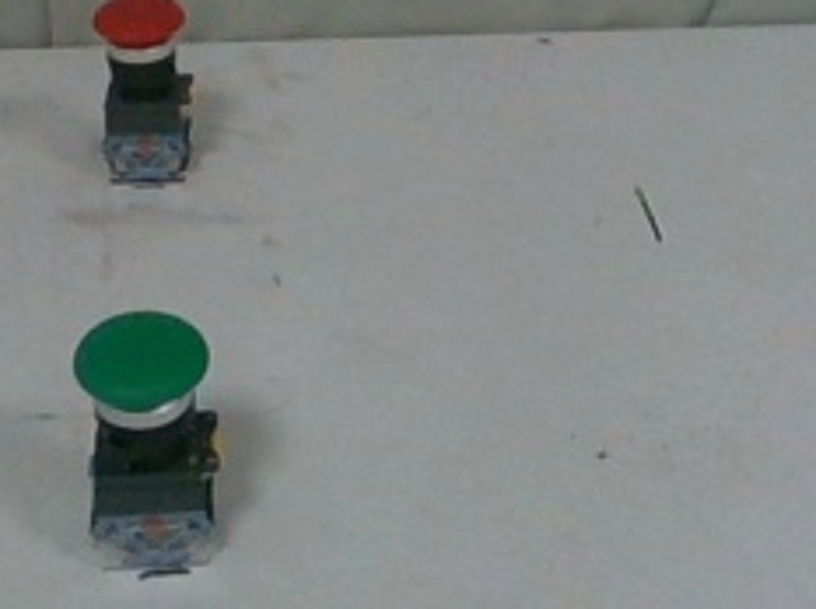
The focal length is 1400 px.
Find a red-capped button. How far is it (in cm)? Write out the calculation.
Position in the image: (138, 19)
Endpoints: (96, 21), (183, 21)
Size in the image = 183 - 96 = 87 px
Physical size ≈ 3.6 cm
Distance = focal length · physical size / size in the image = 1400 · 3.6 / 87 = 57.9 cm
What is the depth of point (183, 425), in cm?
40.0
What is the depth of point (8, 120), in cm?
65.3
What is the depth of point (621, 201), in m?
0.586
